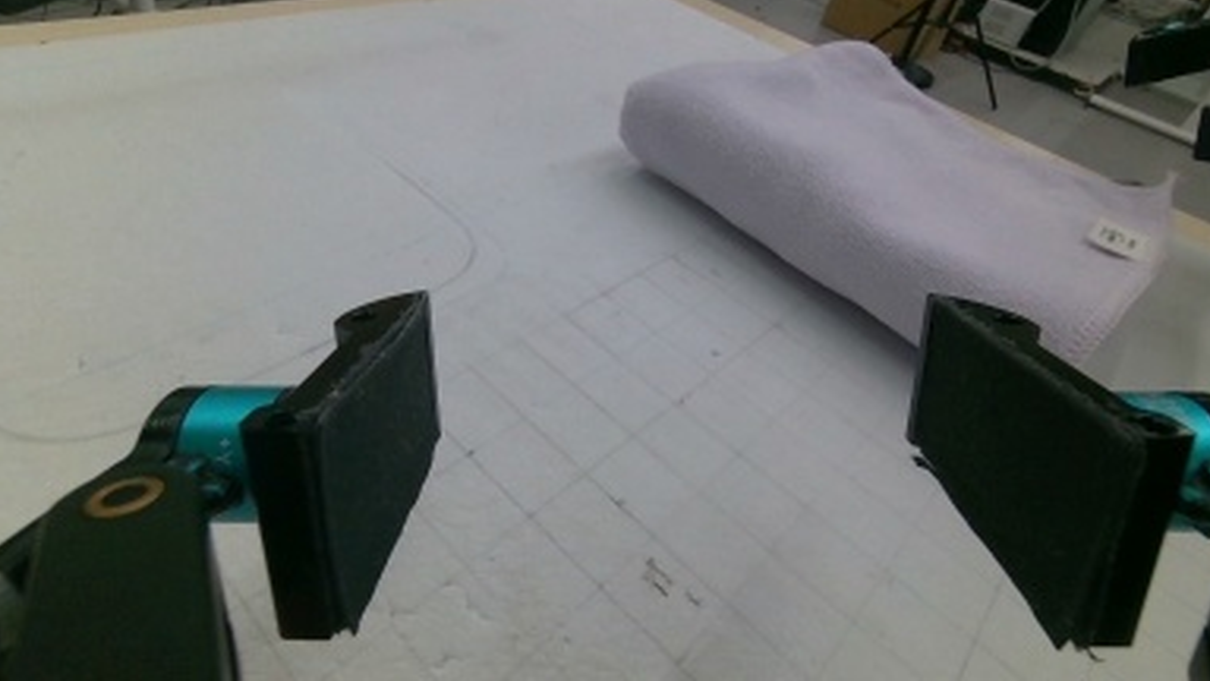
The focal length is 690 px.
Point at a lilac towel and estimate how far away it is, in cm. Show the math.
Pixel: (905, 206)
Opposite edges: (640, 81), (1128, 302)
Span in the image = sqrt((1128 - 640)**2 + (302 - 81)**2) = 536 px
Actual span ~ 19.2 cm
Depth = focal length * actual span / span in the image = 690 * 19.2 / 536 = 24.7 cm
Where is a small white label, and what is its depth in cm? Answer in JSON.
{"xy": [1110, 238], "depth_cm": 25.4}
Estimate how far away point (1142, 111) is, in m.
2.766
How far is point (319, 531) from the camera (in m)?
0.065
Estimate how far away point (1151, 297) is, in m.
0.316
